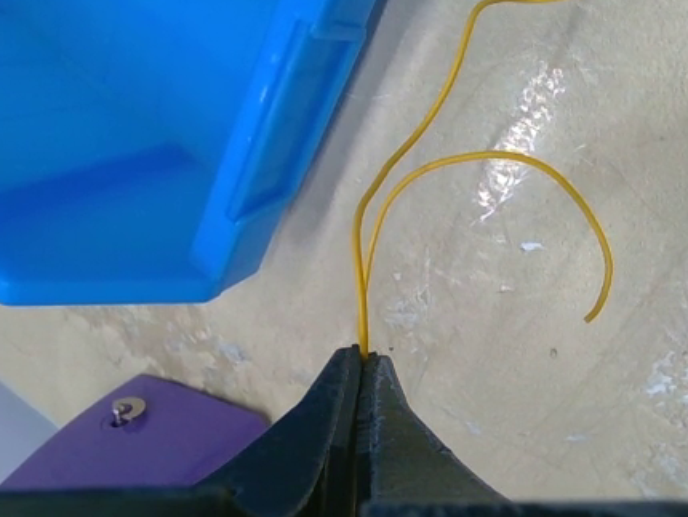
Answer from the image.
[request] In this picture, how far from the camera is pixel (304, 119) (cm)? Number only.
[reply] 21.5
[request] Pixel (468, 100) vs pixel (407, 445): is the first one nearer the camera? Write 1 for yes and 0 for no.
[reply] 0
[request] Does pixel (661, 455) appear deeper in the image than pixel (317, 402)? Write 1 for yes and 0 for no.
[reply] 1
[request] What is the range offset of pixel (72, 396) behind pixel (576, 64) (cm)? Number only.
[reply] 22.5
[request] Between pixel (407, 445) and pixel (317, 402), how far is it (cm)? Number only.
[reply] 2.4
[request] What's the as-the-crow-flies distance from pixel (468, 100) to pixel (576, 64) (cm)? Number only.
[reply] 3.9
